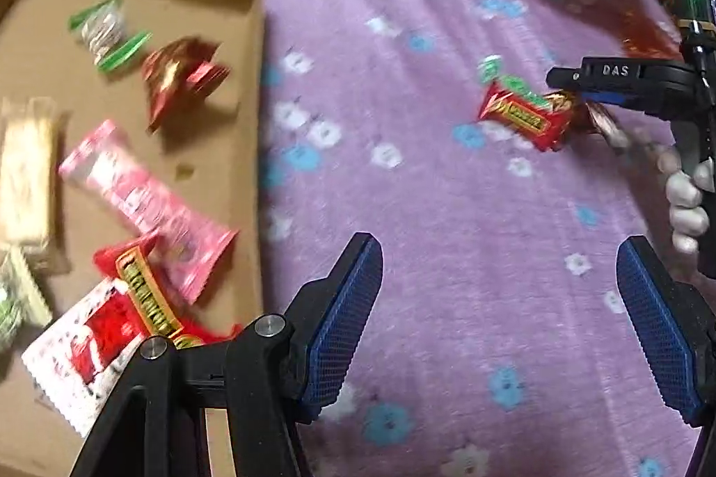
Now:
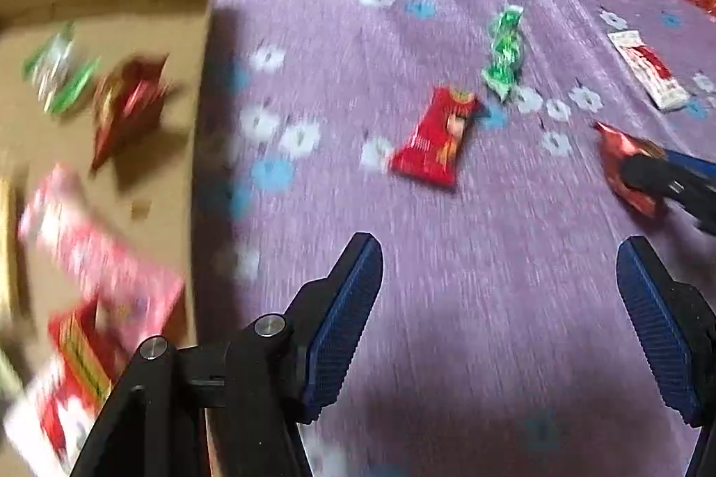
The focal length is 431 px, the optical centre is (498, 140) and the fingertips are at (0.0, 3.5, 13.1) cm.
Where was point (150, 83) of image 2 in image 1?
[210, 64]
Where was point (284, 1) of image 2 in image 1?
[309, 15]
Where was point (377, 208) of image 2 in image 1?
[384, 199]
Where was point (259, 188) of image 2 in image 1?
[292, 168]
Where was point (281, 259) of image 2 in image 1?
[307, 228]
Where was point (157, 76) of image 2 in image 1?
[209, 58]
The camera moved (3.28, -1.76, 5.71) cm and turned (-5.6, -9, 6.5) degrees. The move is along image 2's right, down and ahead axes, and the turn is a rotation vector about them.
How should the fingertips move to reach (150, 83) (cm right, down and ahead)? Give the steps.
In image 1: (210, 64)
Lens distortion: too large to triangulate
Depth by eye ≈ 14.6 cm
Right of the camera ≈ -15.7 cm
Down from the camera ≈ -2.6 cm
Offset = (right, down, depth) - fingertips = (-15.7, -2.6, 14.6) - (0.0, 3.5, 13.1) = (-15.7, -6.1, 1.5) cm
Between the fingers? no
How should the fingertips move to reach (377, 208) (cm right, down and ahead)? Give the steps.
In image 1: (384, 199)
Lens distortion: small
With the camera's turn undone = (384, 199) rotated by (5.6, 9, -6.5) degrees = (459, 164)
Parallax in x = 459 - 377 = 82 px
Pixels from centre = 459 - 498 = -39 px
Depth = (focal length · move right - pixels from centre · move ahead) / parallax = (431 · 3.28 - (-39) · 5.71) / 82 = (1413.68 - (-222.69)) / 82 = 1636.37 / 82 = 20.0 cm
Right of the camera ≈ -5.8 cm
Down from the camera ≈ 3.3 cm
Offset = (right, down, depth) - fingertips = (-5.8, 3.3, 20.0) - (0.0, 3.5, 13.1) = (-5.8, -0.2, 6.9) cm
Between the fingers? no
